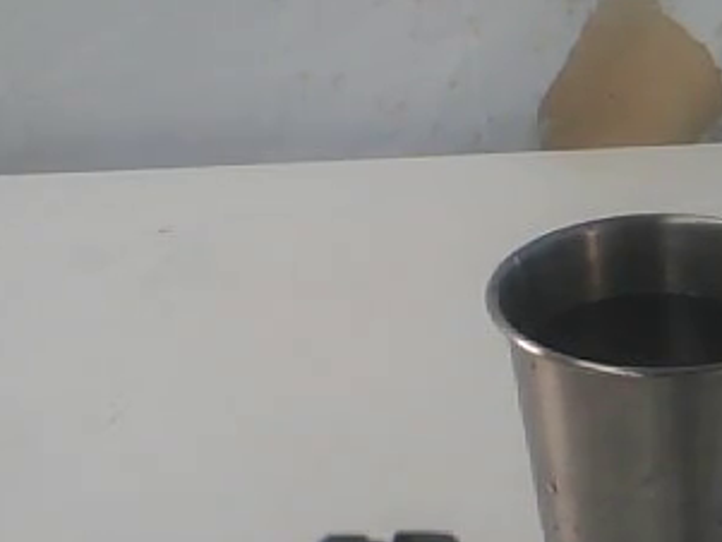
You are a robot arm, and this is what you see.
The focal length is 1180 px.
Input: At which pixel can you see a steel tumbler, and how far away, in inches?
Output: [658, 459], 11.5 inches
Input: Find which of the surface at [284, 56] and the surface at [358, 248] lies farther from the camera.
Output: That's the surface at [284, 56].
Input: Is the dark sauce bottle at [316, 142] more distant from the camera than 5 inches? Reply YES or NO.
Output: I can't spot any dark sauce bottle.
